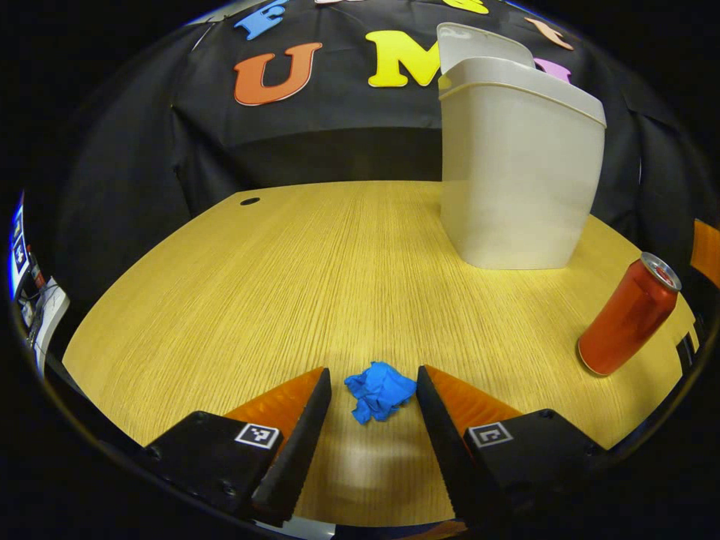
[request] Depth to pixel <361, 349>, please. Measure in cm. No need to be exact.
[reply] 18cm
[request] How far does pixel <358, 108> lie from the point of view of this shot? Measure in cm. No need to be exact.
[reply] 51cm
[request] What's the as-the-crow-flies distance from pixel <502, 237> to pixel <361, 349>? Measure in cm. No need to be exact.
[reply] 21cm
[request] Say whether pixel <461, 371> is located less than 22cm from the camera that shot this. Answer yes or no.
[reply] yes
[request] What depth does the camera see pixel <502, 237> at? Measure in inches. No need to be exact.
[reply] 9in
